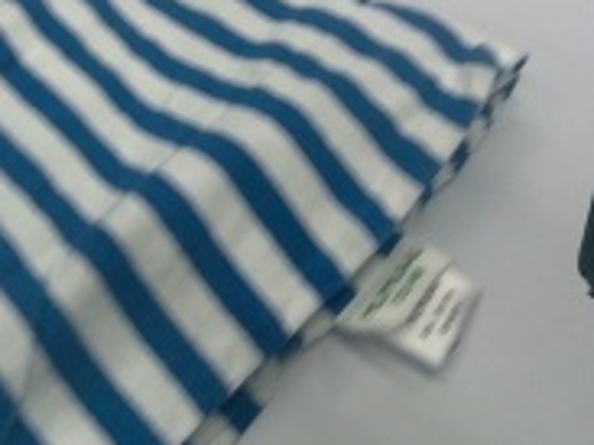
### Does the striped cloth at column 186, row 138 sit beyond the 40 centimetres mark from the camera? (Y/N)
N

